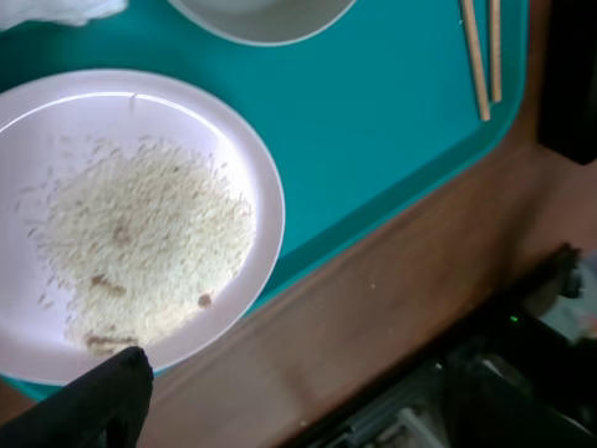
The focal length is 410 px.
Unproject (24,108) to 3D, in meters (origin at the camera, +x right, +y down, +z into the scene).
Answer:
(-0.116, -0.049, 0.169)

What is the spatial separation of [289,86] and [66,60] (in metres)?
0.117

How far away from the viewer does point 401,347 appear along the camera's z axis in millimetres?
450

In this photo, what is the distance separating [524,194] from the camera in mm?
435

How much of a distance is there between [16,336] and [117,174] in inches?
4.08

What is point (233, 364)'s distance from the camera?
1.082 feet

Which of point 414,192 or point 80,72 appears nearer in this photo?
point 80,72

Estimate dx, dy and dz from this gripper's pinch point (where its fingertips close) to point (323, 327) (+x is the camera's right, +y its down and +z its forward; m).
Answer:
(0.024, 0.060, 0.271)

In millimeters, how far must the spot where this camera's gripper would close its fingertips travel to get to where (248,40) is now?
139

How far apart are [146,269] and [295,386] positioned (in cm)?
21.2

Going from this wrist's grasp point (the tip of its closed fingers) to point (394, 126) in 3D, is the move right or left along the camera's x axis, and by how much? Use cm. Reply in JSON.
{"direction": "right", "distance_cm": 7.2}

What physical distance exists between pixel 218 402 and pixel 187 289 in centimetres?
13.9

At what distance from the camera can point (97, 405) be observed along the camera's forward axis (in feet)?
0.236

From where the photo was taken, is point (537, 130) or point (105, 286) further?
point (537, 130)

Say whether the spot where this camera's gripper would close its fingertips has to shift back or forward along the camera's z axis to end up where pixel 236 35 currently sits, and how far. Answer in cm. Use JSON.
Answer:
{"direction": "forward", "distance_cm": 7.9}

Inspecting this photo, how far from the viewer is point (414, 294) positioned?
414mm

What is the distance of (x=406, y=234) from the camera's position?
36.5 cm

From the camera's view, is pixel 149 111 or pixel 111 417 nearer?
pixel 111 417

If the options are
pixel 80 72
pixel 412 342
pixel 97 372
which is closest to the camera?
pixel 97 372

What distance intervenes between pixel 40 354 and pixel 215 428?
0.611 feet

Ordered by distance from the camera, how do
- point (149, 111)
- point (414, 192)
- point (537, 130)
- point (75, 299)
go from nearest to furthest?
1. point (149, 111)
2. point (75, 299)
3. point (414, 192)
4. point (537, 130)

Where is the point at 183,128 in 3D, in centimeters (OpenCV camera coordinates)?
(-5.9, -4.9, 20.8)

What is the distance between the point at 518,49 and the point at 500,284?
298 millimetres

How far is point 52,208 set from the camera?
0.198 m

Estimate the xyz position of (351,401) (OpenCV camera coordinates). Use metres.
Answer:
(0.059, 0.198, 0.450)

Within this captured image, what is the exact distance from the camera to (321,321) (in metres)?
0.360

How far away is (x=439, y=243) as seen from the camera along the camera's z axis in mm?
396
